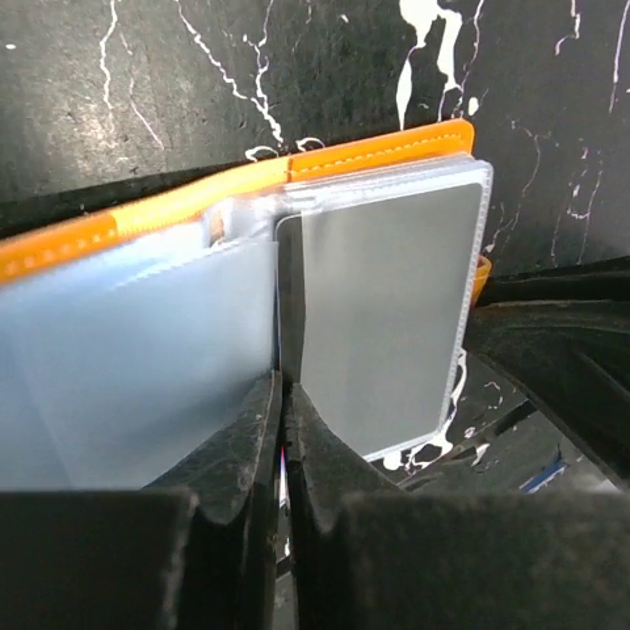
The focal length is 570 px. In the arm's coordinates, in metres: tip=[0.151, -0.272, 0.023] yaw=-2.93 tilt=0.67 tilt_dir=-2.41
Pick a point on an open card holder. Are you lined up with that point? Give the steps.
Open card holder: at (58, 341)
Where the gripper would land if lowered vertically: (263, 372)
Gap right in the image ≈ -0.051 m
Gap up in the image ≈ 0.033 m
Image right, in the arm's axes = (cos(yaw), sin(yaw)) = (cos(-2.93), sin(-2.93)) = (-0.978, -0.210)
Image up, in the arm's axes = (-sin(yaw), cos(yaw)) = (0.210, -0.978)
Move = gap right × image right + gap up × image up = -0.051 × (-0.978, -0.210) + 0.033 × (0.210, -0.978) = (0.057, -0.022) m
Target = tip + move = (0.151, -0.272) + (0.057, -0.022) = (0.208, -0.294) m
Distance to move = √(0.057² + (-0.022)²) = 0.061 m
Lined up (within 0.02 m)? 0.061 ≥ 0.02, so no
